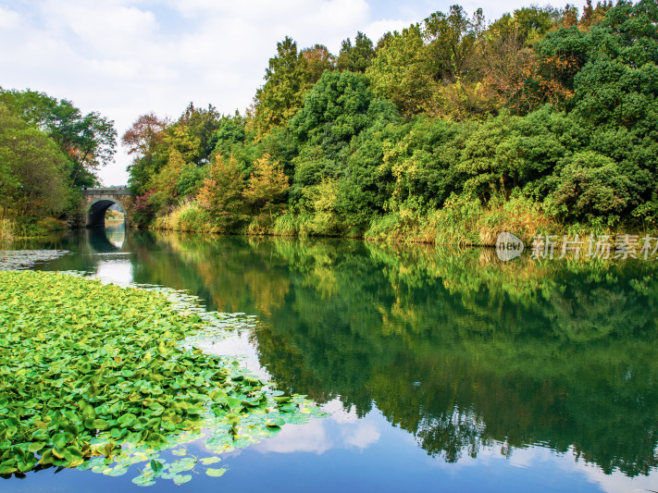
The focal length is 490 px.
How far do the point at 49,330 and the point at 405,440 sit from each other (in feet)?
14.1

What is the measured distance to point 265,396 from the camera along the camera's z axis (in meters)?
4.35

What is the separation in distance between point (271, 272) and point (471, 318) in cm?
664

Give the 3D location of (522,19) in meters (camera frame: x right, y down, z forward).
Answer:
(10.24, -11.99, 26.11)

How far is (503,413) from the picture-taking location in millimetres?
4114

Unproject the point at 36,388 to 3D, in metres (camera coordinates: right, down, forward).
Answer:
(-2.37, 1.16, 4.02)

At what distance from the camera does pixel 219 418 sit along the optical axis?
393 cm

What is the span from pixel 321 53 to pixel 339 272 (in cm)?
2995

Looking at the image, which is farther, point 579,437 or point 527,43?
point 527,43

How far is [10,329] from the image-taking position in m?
5.62

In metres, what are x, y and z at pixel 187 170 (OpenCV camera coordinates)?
(-11.27, -6.04, 39.43)

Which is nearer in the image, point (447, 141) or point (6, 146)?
point (447, 141)

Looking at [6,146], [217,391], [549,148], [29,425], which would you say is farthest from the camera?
[6,146]

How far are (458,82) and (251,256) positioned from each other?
13.8 metres

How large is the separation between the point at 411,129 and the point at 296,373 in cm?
1967

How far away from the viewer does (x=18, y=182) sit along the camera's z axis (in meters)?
23.8

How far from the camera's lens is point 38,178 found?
28.6m

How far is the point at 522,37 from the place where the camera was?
83.4 feet

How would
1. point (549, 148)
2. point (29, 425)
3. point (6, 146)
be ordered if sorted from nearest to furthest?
point (29, 425) → point (549, 148) → point (6, 146)

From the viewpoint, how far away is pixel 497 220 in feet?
60.9

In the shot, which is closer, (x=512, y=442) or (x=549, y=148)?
(x=512, y=442)

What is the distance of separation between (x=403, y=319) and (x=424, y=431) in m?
3.87

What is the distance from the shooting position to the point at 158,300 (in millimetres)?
8436
